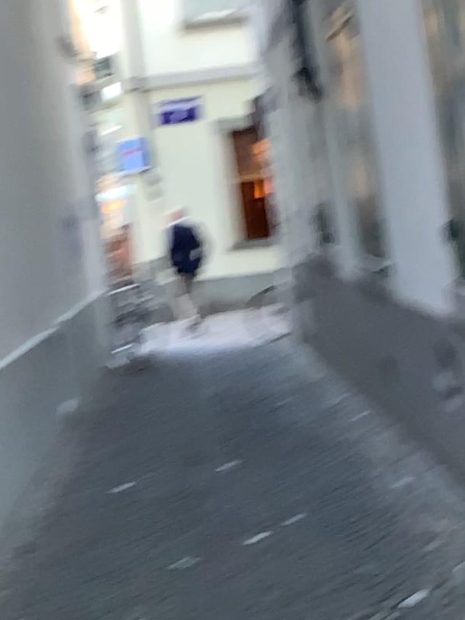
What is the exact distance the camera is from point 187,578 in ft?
15.1

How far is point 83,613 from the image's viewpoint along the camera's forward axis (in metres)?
4.31

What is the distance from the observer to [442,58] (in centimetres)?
450

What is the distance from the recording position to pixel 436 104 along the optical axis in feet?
15.3
